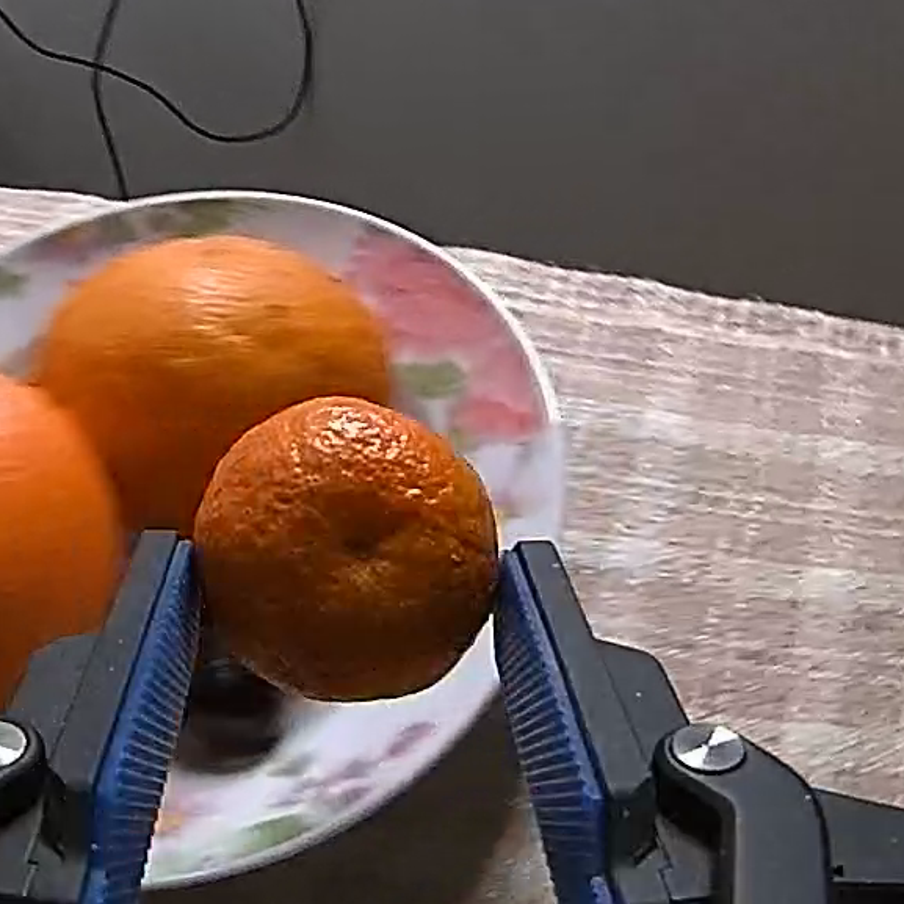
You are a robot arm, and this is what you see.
Question: Would a ruler show the brown fruit located at [342, 535] as wider than 20 mm? Return a boolean.
Answer: True

Question: Tell me the distance from the viewpoint to the brown fruit located at [342, 535]. Answer in a sentence.
Answer: The depth at the brown fruit located at [342, 535] is 109 mm.

